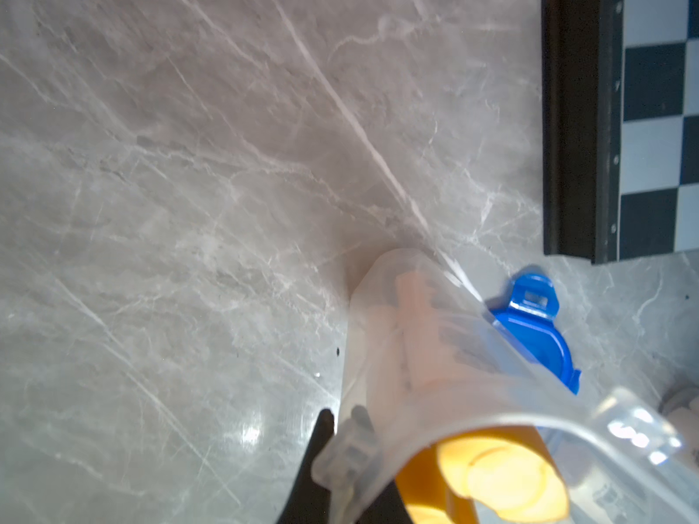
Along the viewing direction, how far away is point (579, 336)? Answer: 22.0 cm.
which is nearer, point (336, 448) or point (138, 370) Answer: Point (336, 448).
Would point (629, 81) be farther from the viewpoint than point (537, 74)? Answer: No.
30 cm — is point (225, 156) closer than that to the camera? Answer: Yes.
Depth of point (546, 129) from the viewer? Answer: 19.0 cm.
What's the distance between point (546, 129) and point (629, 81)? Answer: 4.1 cm.
